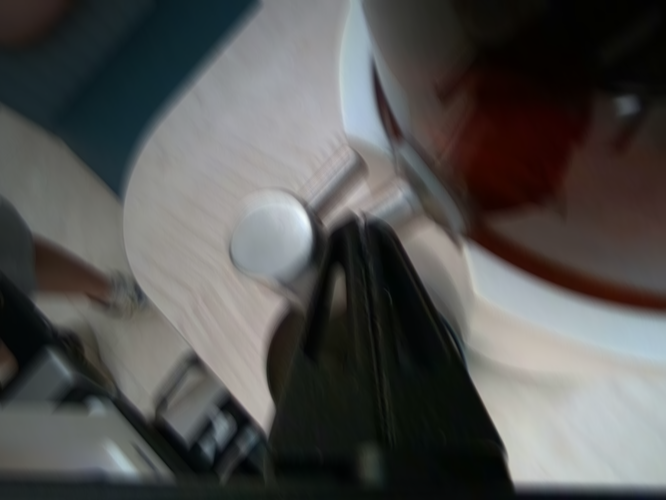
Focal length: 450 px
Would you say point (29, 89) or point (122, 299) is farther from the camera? Point (122, 299)
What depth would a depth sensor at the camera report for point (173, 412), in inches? 36 inches
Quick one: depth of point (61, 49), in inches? 37 inches
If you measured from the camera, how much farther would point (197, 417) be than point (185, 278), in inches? 19 inches
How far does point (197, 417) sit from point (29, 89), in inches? 31 inches
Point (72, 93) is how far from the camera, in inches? 40 inches
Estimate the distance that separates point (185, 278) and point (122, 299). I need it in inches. 37 inches
